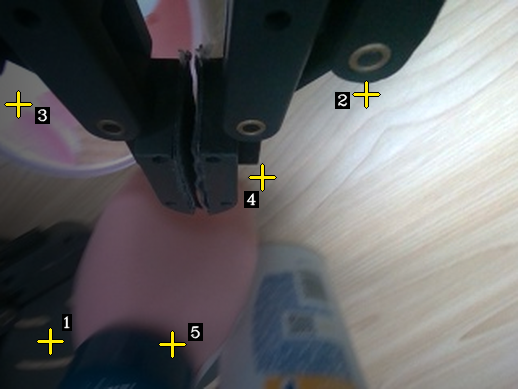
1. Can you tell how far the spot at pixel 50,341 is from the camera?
9.6 in
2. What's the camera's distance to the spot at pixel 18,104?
4.5 in
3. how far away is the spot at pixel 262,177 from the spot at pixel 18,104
4.8 in
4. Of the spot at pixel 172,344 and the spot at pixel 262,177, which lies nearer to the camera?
the spot at pixel 172,344
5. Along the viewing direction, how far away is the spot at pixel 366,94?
7.3 in
